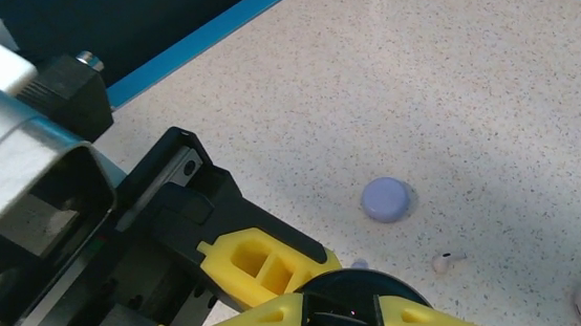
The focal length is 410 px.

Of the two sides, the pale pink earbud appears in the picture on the right.
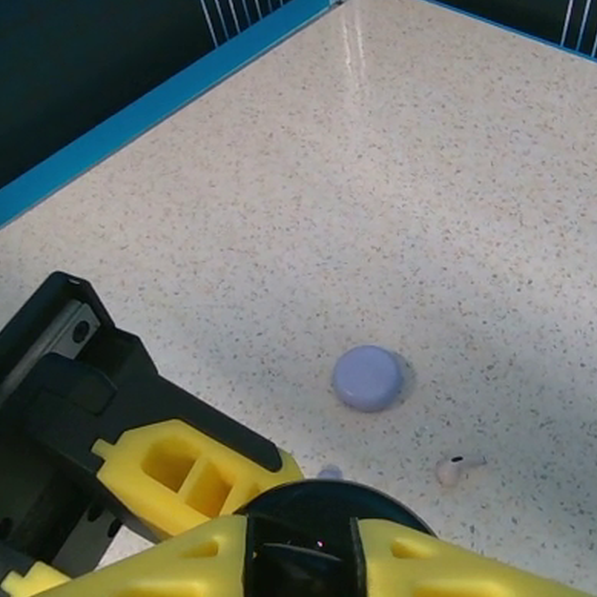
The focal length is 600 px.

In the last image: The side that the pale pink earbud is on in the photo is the right.
